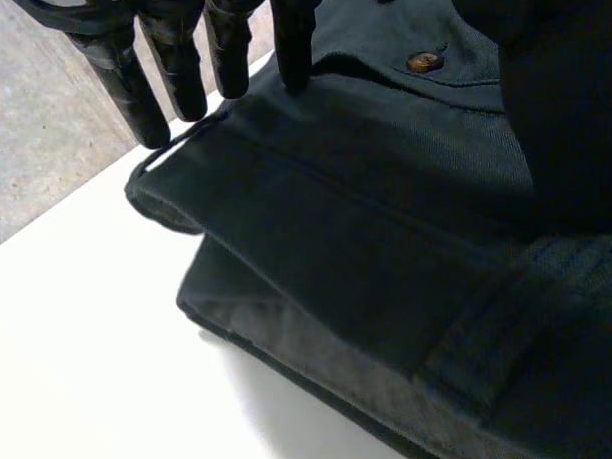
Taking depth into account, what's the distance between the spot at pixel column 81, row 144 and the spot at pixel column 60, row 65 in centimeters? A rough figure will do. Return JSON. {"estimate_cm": 10}
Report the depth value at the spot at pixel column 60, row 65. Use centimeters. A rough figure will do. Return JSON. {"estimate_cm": 52}
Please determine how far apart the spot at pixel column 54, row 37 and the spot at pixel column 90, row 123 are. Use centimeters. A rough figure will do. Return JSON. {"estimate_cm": 11}
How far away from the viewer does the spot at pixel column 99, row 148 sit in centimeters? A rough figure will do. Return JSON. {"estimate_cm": 57}
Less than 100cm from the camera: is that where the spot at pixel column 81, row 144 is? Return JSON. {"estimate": true}
